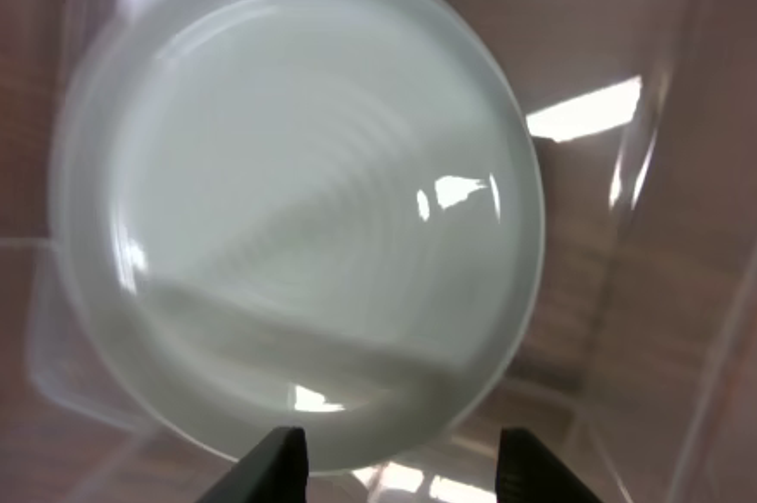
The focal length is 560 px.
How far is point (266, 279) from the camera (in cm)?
21.8
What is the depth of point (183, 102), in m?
0.216
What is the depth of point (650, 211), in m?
0.197
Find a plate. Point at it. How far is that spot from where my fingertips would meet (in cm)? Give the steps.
Where the fingertips would meet: at (390, 461), depth ≈ 9.5 cm
Plate: at (299, 190), depth ≈ 20.8 cm
Ahead = object depth − fingertip depth = 20.8 − 9.5 = 11.3 cm
Right of the fingertips ≈ -3.4 cm
Down from the fingertips ≈ -5.9 cm
Total distance = √(ahead² + right² + down²) = √(11.3² + (-3.4)² + (-5.9)²) = 13.2 cm
